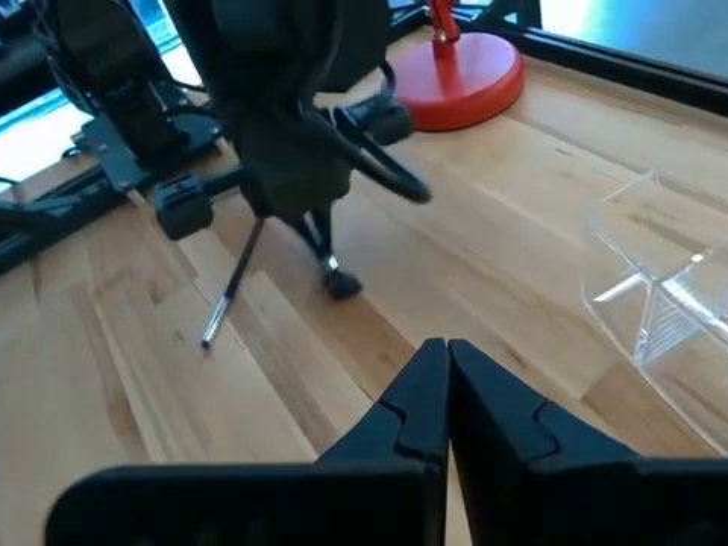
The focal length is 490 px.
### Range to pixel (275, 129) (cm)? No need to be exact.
29 cm.

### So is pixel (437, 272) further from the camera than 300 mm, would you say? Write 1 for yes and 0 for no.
1

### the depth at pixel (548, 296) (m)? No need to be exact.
0.32 m.

